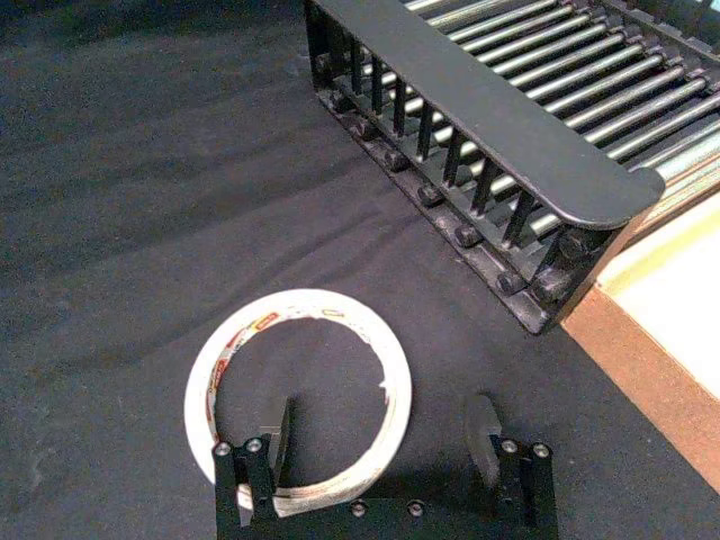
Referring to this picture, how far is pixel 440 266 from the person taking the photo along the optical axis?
0.724 feet

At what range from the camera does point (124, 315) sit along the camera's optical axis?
0.213 meters

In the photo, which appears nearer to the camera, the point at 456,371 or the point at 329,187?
the point at 456,371

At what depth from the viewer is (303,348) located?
19.8cm

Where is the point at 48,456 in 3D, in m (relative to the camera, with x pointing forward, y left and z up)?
(0.178, 0.127, -0.073)

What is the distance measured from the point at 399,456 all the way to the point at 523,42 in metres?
0.294

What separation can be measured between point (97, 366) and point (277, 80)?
0.721 feet

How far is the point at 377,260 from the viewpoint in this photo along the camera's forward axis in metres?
0.224

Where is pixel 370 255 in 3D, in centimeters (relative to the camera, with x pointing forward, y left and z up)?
(22.5, -0.4, 1.0)

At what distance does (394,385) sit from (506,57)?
10.08 inches

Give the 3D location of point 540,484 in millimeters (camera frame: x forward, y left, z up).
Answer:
(143, -58, -68)

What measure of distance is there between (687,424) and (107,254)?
0.274 metres

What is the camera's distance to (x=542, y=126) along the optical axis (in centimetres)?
14.9

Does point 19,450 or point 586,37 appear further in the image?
point 586,37

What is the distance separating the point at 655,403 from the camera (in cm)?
17.3

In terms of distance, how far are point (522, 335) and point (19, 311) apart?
243 mm

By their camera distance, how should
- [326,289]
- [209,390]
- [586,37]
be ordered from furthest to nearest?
[586,37]
[326,289]
[209,390]

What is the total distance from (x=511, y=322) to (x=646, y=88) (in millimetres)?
202

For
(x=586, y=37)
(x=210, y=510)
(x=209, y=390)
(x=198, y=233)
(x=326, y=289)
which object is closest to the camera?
(x=210, y=510)

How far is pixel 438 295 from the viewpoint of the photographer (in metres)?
0.212

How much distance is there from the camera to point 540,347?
19.6cm

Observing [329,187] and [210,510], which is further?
[329,187]

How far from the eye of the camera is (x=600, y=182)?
0.436 feet
